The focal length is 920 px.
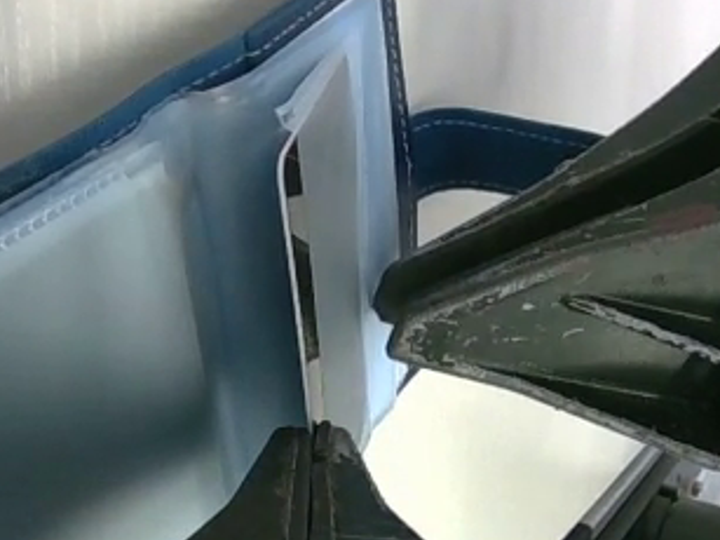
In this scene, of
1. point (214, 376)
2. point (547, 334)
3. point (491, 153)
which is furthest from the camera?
point (491, 153)

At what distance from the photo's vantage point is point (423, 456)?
0.253m

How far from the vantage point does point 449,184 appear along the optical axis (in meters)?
0.218

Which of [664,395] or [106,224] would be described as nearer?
[106,224]

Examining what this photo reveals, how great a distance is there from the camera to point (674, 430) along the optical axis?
0.640ft

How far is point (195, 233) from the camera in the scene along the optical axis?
0.462 feet

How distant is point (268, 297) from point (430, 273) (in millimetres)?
51

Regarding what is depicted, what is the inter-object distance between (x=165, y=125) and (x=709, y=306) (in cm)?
11.5

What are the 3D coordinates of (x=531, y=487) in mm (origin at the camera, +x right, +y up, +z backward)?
(64, -81, -342)

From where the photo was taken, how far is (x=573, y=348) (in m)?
0.187

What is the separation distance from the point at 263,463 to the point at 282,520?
23mm

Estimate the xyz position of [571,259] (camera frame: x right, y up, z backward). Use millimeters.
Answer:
(39, 2, -174)

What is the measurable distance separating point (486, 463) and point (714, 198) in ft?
0.488

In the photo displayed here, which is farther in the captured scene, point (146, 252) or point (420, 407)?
point (420, 407)

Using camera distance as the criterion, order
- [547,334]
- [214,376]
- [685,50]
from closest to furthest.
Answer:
[214,376] < [547,334] < [685,50]

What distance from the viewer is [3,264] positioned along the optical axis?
10.9 centimetres

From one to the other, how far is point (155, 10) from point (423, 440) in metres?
0.148

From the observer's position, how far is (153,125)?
0.131m

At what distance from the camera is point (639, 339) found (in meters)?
0.187

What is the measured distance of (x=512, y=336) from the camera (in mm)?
183

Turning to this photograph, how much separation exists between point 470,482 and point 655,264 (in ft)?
0.434

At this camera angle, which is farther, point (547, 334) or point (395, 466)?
point (395, 466)

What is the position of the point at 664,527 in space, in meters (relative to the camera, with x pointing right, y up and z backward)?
(0.153, -0.130, -0.462)
